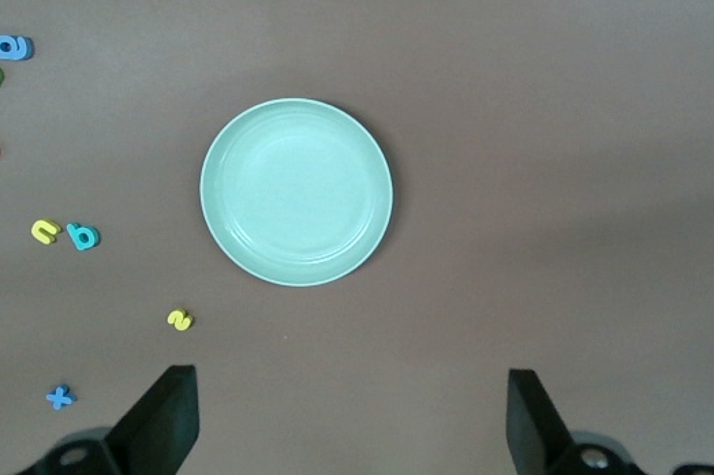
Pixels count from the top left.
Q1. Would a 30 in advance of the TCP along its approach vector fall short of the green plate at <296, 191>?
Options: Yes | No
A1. No

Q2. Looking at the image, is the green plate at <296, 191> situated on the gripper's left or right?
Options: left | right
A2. left

